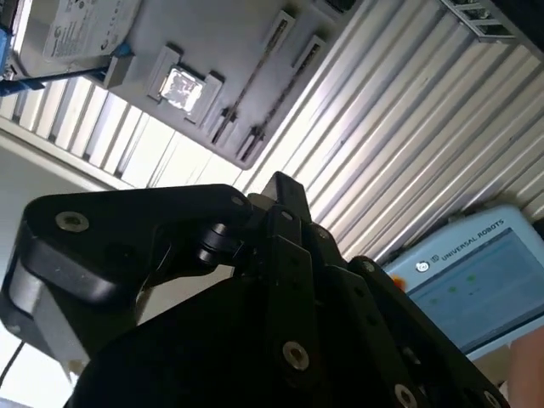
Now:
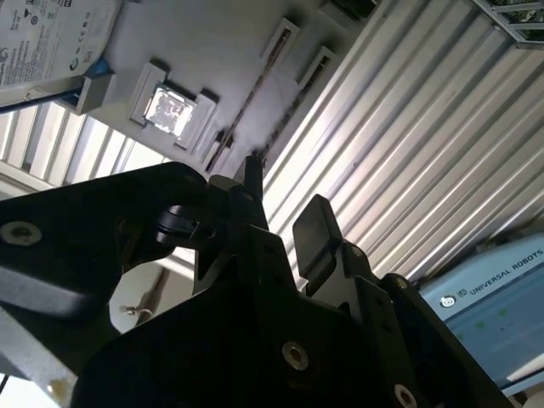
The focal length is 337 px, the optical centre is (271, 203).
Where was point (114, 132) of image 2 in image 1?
[132, 107]
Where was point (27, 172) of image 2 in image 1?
[53, 142]
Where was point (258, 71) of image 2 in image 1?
[259, 56]
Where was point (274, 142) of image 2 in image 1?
[271, 118]
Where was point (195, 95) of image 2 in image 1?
[205, 76]
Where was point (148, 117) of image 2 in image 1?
[163, 94]
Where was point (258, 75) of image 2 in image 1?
[259, 59]
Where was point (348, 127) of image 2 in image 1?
[337, 105]
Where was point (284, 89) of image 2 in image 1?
[281, 73]
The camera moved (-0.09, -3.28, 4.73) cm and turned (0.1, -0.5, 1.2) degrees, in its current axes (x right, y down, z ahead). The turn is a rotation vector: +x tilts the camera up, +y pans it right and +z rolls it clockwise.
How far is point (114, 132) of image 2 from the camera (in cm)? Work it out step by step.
Same point in image 1: (132, 107)
Lens distortion: small
Without the rotation = (132, 107) rotated by (-0.1, 0.5, -1.2) degrees = (134, 111)
Disparity in y = 111 - 132 = -21 px
Pixels from centre = 111 - 203 = -92 px
Depth = (focal length * move down - pixels from centre * move ahead) / disparity = (337 * (-3.28) - (-92) * 4.73) / (-21) = (-1105.36 - (-435.16)) / (-21) = -670.2 / (-21) = 31.9 cm
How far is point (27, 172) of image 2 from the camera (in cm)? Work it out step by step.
Same point in image 1: (53, 142)
Lens distortion: small
Without the rotation = (53, 142) rotated by (-0.1, 0.5, -1.2) degrees = (56, 147)
Disparity in x = 56 - 27 = 29 px
Pixels from centre = 56 - 271 = -215 px
Depth = (focal length * move right - pixels from centre * move ahead) / disparity = (337 * (-0.09) - (-215) * 4.73) / 29 = (-30.33 - (-1016.95)) / 29 = 986.62 / 29 = 34.0 cm
